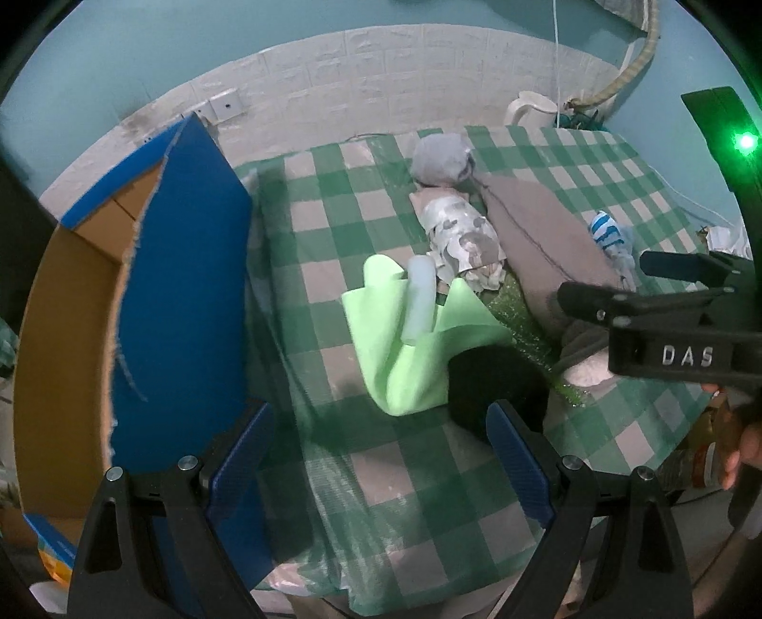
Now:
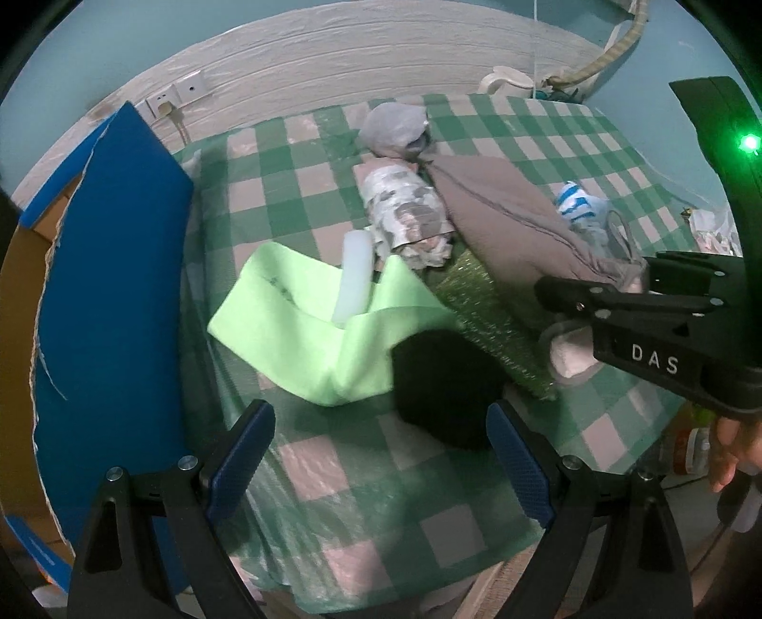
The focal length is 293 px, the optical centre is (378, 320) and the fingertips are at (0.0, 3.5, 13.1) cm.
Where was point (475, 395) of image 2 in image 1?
[522, 403]
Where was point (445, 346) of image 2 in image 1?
[495, 359]
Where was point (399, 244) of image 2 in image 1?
[463, 269]
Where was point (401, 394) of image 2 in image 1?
[455, 403]
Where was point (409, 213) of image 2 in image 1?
[471, 241]
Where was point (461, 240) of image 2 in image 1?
[508, 265]
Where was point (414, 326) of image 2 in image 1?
[474, 342]
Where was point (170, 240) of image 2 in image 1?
[233, 253]
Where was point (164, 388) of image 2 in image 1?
[232, 396]
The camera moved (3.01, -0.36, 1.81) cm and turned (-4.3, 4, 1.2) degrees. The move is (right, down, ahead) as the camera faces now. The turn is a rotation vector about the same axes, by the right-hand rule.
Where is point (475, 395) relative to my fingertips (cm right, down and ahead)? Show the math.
In image 1: (522, 403)
Lens distortion: too large to triangulate
Estimated depth ≈ 13.8 cm
Right of the camera ≈ 4.8 cm
Down from the camera ≈ 3.8 cm
Offset = (right, down, depth) - fingertips = (4.8, 3.8, 13.8) - (0.0, 3.5, 13.1) = (4.8, 0.3, 0.7) cm
Would the fingertips close on that exact spot? maybe
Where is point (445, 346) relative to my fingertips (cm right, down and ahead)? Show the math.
In image 1: (495, 359)
Lens distortion: too large to triangulate
Estimated depth ≈ 15.0 cm
Right of the camera = (x - centre x) × depth / focal length = (445 - 378) × 15.0 / 293 = 3.4 cm
Down from the camera = (y - centre y) × depth / focal length = (346 - 320) × 15.0 / 293 = 1.3 cm
Offset = (right, down, depth) - fingertips = (3.4, 1.3, 15.0) - (0.0, 3.5, 13.1) = (3.4, -2.2, 1.9) cm
Would the fingertips close on that exact spot? no
